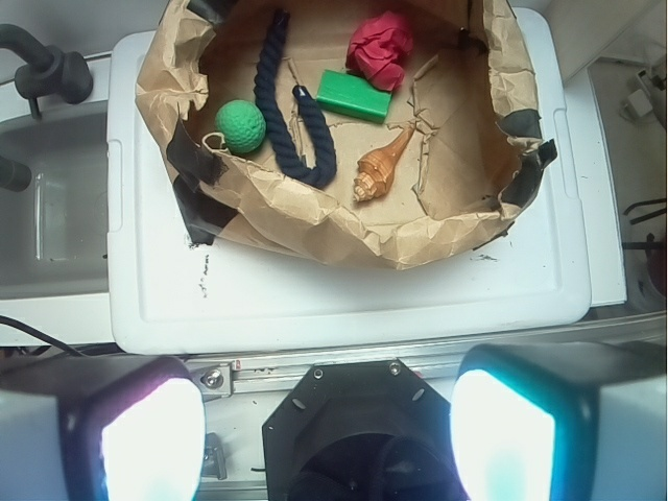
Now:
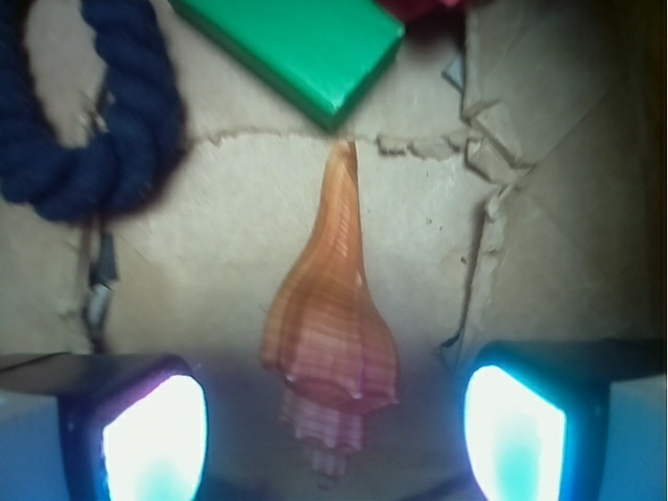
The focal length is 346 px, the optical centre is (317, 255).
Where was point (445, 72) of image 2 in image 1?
[407, 101]
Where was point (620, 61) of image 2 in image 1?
[469, 91]
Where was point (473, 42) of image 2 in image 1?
[415, 91]
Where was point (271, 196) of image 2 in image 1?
[354, 142]
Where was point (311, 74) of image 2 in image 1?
[367, 104]
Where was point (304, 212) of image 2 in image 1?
[365, 146]
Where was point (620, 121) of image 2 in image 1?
[469, 111]
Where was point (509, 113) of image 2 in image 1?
[429, 112]
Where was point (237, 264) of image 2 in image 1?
[344, 163]
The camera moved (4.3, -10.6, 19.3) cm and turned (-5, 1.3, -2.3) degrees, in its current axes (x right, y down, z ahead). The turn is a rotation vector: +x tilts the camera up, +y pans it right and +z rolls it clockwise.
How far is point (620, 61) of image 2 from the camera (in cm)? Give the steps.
Same point in image 1: (469, 91)
Lens distortion: too large to triangulate
Estimated depth ≈ 9.0 cm
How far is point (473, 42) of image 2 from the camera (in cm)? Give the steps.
Same point in image 1: (415, 91)
Lens distortion: too large to triangulate
Estimated depth ≈ 9.1 cm
